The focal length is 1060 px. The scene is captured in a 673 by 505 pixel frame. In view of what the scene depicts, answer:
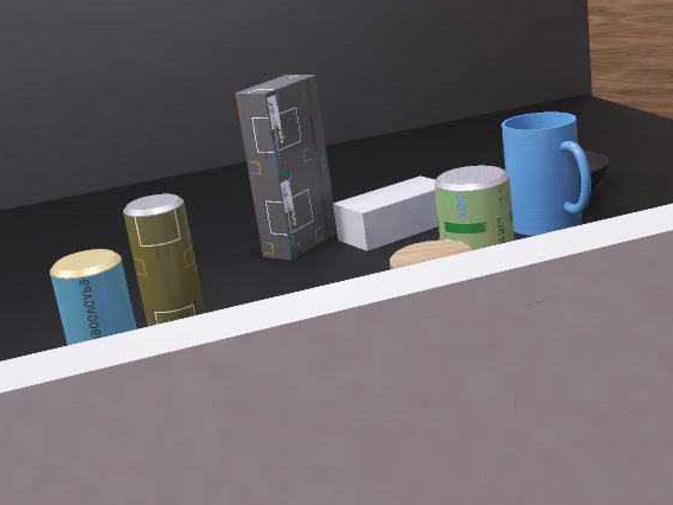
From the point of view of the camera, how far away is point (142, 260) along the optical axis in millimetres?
928

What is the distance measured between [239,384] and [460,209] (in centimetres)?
65.0

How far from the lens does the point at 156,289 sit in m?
0.93

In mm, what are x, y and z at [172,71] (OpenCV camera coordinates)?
(-235, -259, 1528)

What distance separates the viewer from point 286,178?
3.690ft

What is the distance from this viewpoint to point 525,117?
3.757 feet

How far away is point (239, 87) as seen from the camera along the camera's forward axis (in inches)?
61.51

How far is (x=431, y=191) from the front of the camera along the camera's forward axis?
1170mm

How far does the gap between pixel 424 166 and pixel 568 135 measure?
37.1 centimetres

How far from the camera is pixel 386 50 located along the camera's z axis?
161.1 centimetres

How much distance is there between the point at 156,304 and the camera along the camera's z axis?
939 millimetres

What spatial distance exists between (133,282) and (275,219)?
0.551ft

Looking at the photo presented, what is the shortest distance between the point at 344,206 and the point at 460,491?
0.86 meters

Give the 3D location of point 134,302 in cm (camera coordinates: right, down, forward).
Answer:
(-20.6, 5.2, 108.8)

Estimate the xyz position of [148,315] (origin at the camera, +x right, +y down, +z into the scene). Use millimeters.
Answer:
(-168, 57, 951)

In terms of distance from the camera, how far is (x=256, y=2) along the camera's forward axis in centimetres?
153.5
